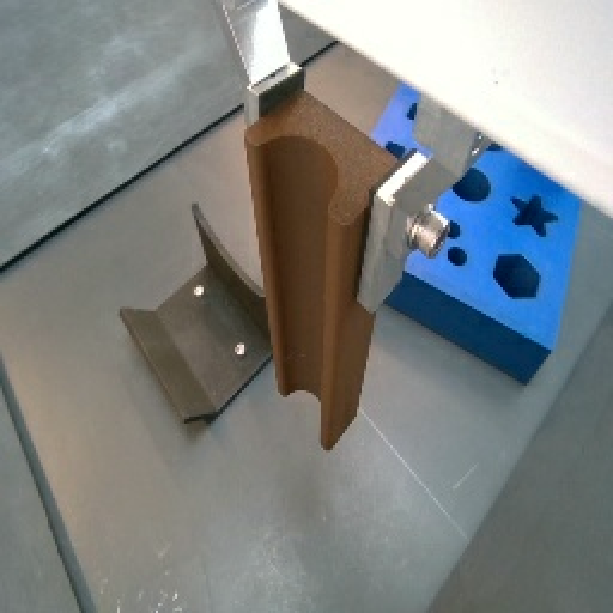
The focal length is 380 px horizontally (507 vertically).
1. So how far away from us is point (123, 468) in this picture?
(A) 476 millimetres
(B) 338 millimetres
(B) 338 millimetres
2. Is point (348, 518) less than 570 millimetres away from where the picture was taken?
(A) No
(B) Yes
(B) Yes
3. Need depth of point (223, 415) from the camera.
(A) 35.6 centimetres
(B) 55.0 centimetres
(A) 35.6 centimetres
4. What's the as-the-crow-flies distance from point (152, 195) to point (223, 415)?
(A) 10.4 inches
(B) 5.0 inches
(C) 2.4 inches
(A) 10.4 inches
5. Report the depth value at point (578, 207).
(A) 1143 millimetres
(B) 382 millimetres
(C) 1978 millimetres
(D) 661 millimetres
(B) 382 millimetres
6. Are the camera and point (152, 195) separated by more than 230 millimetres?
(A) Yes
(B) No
(A) Yes
